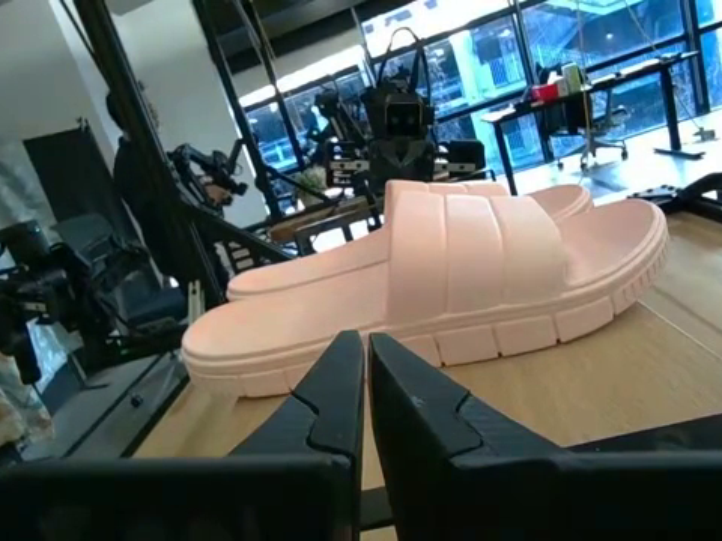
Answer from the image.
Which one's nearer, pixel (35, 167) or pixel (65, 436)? pixel (65, 436)
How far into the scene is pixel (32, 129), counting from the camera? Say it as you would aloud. three hundred forty-two centimetres
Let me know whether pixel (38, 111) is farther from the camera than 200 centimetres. yes
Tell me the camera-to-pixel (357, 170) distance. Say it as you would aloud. fifty-nine centimetres
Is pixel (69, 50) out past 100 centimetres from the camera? yes
